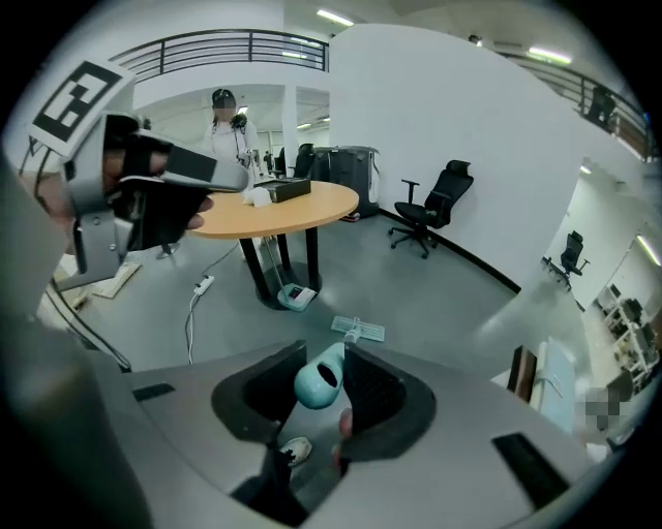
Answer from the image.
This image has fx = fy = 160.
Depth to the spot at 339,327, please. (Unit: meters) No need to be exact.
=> 1.01 m
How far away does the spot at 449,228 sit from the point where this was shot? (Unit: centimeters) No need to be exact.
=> 180 cm
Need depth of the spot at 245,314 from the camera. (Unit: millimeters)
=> 1049 mm
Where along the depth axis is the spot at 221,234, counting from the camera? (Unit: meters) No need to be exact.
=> 0.46 m
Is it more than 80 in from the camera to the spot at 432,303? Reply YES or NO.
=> NO
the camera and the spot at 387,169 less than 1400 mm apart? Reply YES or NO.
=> NO
